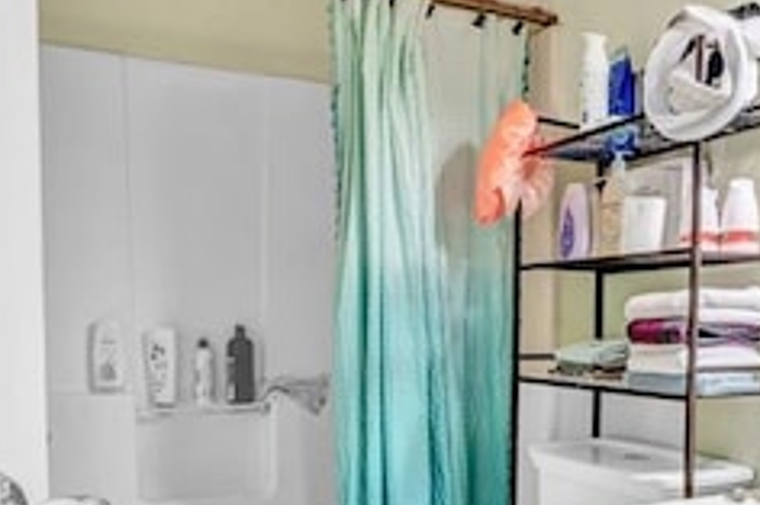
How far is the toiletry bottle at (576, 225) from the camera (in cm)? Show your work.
Edge pixels: (574, 182), (574, 259)
Real span ≈ 17.0 cm
Apparent span = 259 − 182 = 77 px
Focal length ≈ 830 px
Distance = focal length × real span / apparent span = 830 × 17.0 / 77 = 183.2 cm
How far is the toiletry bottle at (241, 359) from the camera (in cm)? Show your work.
Edge pixels: (240, 323), (243, 404)
Real span ≈ 24.9 cm
Apparent span = √((243 − 240)² + (404 − 323)²) = 81 px
Distance = focal length × real span / apparent span = 830 × 24.9 / 81 = 255.1 cm
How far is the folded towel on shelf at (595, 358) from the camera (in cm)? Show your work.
Edge pixels: (553, 357), (627, 354)
Real span ≈ 15.5 cm
Apparent span = √((627 − 553)² + (357 − 354)²) = 74 px
Distance = focal length × real span / apparent span = 830 × 15.5 / 74 = 173.9 cm
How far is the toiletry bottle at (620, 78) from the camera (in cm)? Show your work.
Edge pixels: (623, 47), (622, 118)
Real span ≈ 14.7 cm
Apparent span = √((623 − 622)² + (118 − 47)²) = 71 px
Distance = focal length × real span / apparent span = 830 × 14.7 / 71 = 171.8 cm
